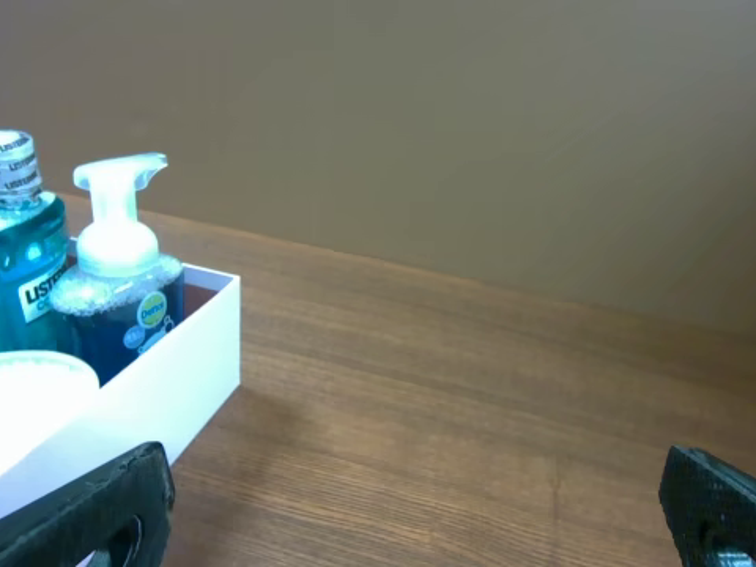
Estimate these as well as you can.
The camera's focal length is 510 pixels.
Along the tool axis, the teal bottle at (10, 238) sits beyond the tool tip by 18.8 cm.
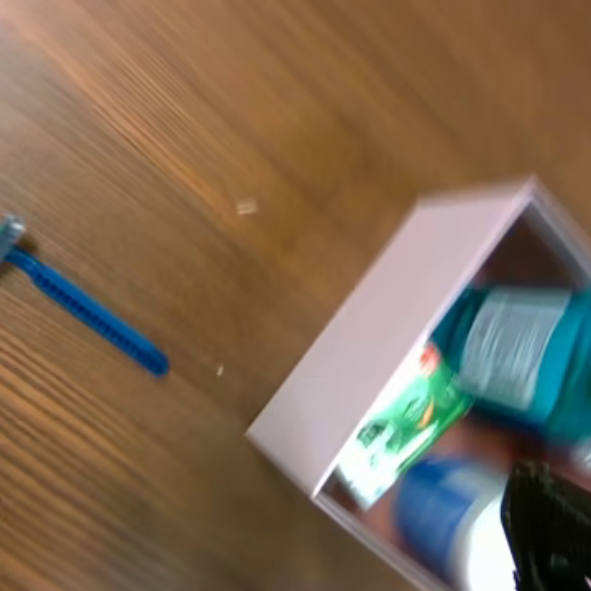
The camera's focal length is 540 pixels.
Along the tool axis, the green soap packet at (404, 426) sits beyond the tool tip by 16.7 cm.
